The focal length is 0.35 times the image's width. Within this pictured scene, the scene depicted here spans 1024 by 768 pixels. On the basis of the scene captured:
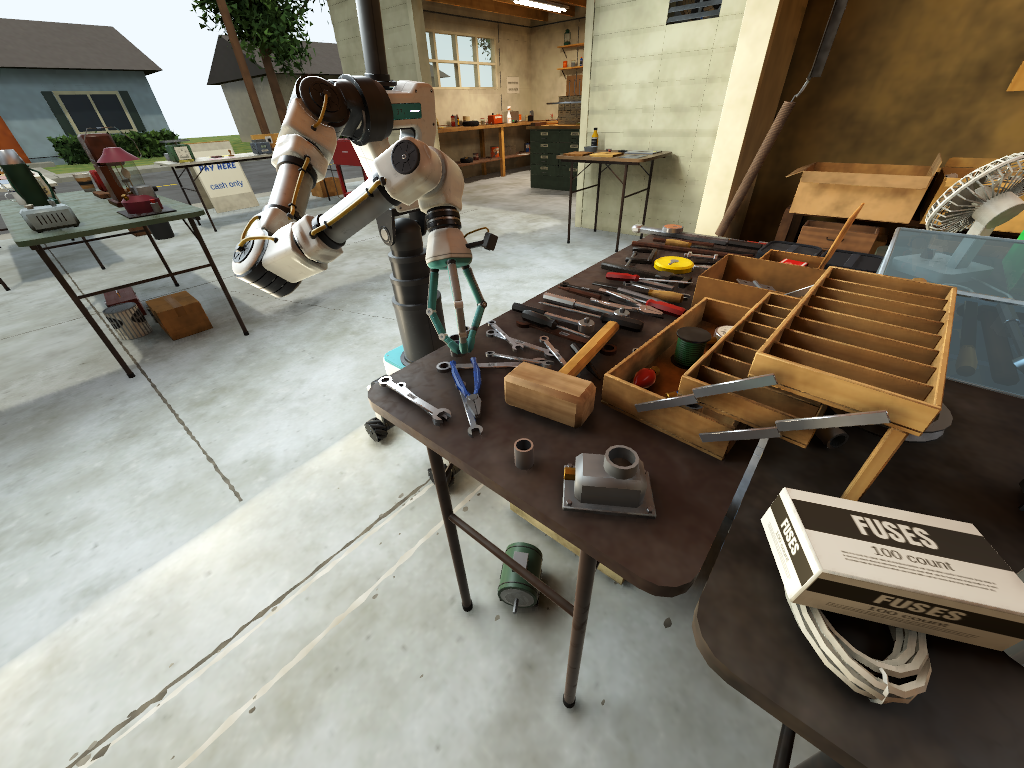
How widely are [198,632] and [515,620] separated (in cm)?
86.6

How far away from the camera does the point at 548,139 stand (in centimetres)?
604.7

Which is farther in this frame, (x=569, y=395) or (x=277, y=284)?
(x=277, y=284)

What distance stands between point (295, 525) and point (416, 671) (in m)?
0.66

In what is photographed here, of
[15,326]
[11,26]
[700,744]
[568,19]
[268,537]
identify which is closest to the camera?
[700,744]

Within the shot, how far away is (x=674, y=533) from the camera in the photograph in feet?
1.50

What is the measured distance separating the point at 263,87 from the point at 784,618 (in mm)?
26991

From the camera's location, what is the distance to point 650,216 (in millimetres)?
3852

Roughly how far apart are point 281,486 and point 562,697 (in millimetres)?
1189

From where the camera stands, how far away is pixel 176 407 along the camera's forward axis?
1.91 meters

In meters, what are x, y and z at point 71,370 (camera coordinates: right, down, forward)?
(-2.531, -0.078, 2.236)

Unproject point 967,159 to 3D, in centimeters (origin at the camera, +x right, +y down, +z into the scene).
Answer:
(260.4, -128.3, 222.4)

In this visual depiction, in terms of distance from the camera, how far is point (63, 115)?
13.87 meters

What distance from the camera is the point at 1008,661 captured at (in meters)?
0.34

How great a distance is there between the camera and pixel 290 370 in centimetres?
214.4

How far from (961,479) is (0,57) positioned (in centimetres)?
2357.9

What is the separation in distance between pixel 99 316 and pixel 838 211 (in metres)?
5.04

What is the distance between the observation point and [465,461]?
56.3 centimetres

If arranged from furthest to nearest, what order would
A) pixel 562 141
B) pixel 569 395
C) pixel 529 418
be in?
1. pixel 562 141
2. pixel 529 418
3. pixel 569 395

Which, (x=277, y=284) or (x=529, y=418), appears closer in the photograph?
(x=529, y=418)

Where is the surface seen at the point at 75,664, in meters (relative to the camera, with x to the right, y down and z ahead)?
(-1.134, 0.728, 1.010)

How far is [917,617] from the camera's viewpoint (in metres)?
0.33

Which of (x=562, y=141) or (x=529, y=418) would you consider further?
(x=562, y=141)
